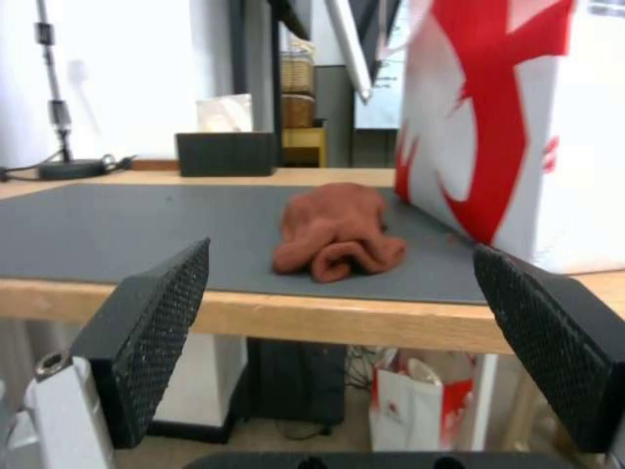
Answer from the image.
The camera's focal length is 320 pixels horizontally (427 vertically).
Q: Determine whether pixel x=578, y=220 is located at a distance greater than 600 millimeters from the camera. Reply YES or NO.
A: NO
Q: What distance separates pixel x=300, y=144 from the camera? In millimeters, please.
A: 2391 millimeters.
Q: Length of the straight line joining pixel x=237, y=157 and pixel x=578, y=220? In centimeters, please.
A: My estimate is 65.6 centimeters.
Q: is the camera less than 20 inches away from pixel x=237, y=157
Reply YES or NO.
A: NO
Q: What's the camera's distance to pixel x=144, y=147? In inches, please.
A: 36.6 inches.
